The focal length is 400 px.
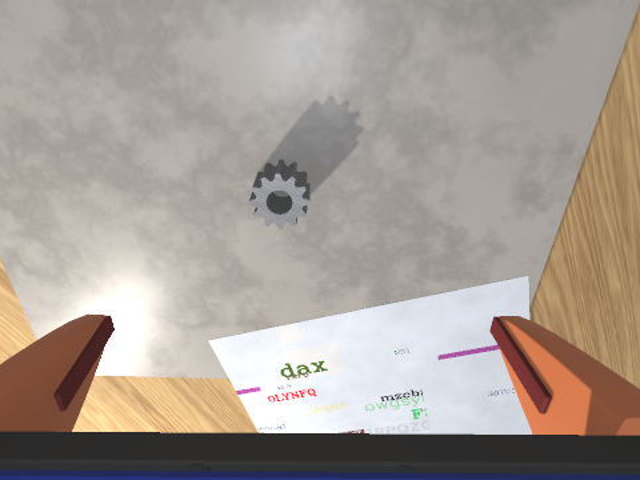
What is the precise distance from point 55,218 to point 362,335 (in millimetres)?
204

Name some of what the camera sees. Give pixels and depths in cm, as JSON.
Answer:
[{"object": "gear", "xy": [279, 204], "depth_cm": 21.2}]

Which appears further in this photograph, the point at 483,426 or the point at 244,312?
the point at 483,426

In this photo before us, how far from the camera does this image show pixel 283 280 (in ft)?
0.819

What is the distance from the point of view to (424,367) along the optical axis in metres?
0.288

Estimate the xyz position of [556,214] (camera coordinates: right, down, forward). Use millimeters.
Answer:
(129, -14, 229)

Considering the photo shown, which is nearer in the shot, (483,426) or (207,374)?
(207,374)

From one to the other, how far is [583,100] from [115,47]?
0.222 metres

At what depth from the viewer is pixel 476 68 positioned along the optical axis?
0.190 m

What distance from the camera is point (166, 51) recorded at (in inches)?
7.23

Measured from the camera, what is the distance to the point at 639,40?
187 mm

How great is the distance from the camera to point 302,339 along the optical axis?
0.274 meters

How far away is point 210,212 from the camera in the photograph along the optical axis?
226 mm

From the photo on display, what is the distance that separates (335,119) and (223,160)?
6.2 cm

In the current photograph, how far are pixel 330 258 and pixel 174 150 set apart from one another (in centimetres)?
10.7

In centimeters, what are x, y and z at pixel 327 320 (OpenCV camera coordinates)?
(0.4, 5.4, 26.6)

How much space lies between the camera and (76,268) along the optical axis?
0.244 m

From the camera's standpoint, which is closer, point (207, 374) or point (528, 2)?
point (528, 2)
